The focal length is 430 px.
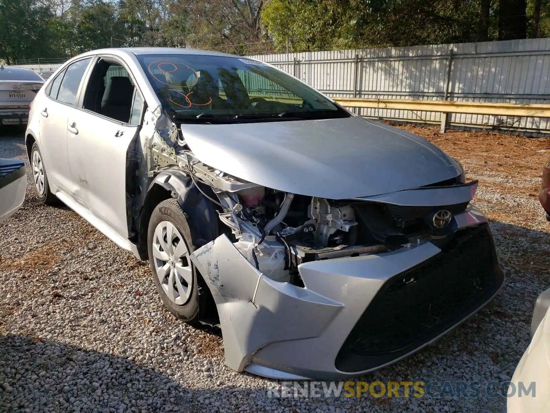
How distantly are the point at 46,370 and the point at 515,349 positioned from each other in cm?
280

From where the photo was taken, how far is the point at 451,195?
2398mm

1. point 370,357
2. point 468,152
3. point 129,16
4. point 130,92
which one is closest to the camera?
point 370,357

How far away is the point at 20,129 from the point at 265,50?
12.3 metres

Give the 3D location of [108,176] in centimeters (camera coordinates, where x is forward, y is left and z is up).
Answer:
(333, 130, 23)

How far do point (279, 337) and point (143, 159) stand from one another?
5.37 ft

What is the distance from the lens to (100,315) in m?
3.01

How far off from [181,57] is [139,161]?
1.09m

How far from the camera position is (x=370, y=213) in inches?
92.1

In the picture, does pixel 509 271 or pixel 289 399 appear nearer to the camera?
pixel 289 399

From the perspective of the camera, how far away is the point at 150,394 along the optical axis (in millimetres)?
2279

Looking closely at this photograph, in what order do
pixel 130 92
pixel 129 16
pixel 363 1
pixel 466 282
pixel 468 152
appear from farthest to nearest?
pixel 129 16 > pixel 363 1 > pixel 468 152 > pixel 130 92 > pixel 466 282

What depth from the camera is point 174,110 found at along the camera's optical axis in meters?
2.99

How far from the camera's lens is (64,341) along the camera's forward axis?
8.89 ft

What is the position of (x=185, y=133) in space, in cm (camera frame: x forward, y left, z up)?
(272, 57, 46)

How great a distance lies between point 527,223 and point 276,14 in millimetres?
17385

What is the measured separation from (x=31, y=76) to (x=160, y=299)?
910cm

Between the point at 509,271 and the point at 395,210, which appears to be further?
the point at 509,271

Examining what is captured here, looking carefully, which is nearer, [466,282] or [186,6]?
[466,282]

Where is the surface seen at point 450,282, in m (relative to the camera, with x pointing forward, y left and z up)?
(2.49, -1.03, -0.44)

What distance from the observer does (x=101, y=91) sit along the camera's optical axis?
3.83m

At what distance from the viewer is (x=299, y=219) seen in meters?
2.50

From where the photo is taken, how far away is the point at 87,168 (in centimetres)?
365
